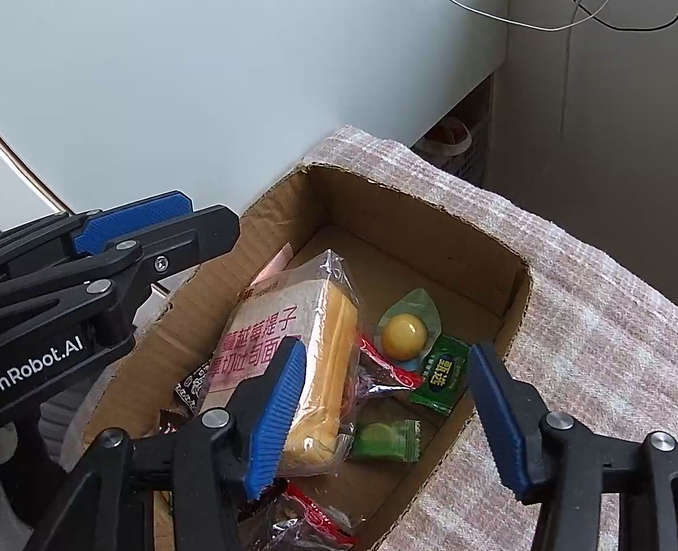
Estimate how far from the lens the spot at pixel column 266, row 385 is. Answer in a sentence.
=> In this image, the depth of the spot at pixel column 266, row 385 is roughly 3.8in.
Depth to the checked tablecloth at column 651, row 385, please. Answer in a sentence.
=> From the look of it, the checked tablecloth at column 651, row 385 is 6.6in from the camera.
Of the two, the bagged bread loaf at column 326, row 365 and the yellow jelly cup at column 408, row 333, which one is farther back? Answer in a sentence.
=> As for the bagged bread loaf at column 326, row 365 and the yellow jelly cup at column 408, row 333, the farther away is the yellow jelly cup.
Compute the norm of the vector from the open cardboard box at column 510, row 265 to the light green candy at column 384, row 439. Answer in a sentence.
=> The direct distance between the open cardboard box at column 510, row 265 and the light green candy at column 384, row 439 works out to 4.6in.
